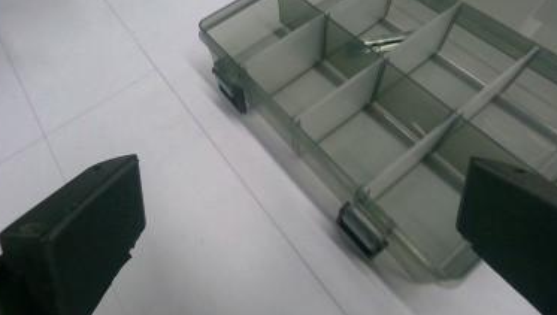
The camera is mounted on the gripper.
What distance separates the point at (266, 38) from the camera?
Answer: Roughly 24.6cm
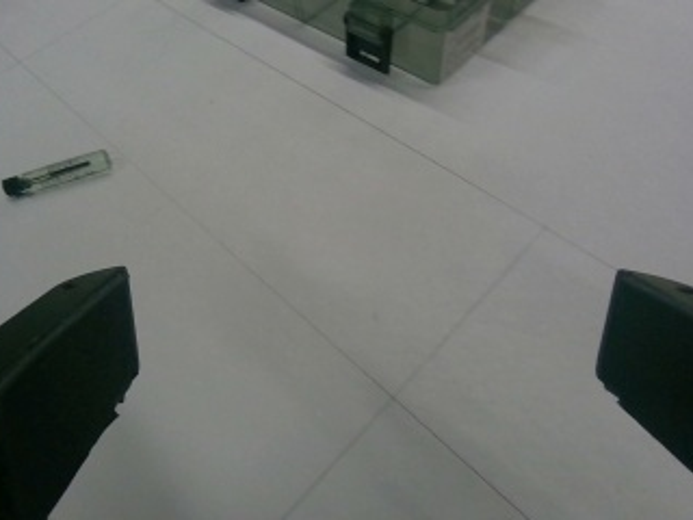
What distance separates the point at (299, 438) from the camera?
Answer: Roughly 16.0cm
